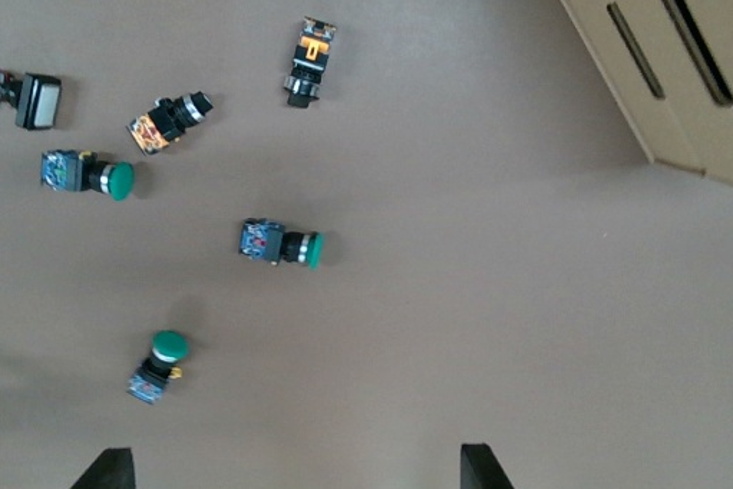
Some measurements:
Prompt: Give the pixel coordinates of any green-capped buttons.
Response: (277, 244)

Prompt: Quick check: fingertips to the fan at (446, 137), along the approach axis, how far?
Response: This image doesn't seem to have a fan in it.

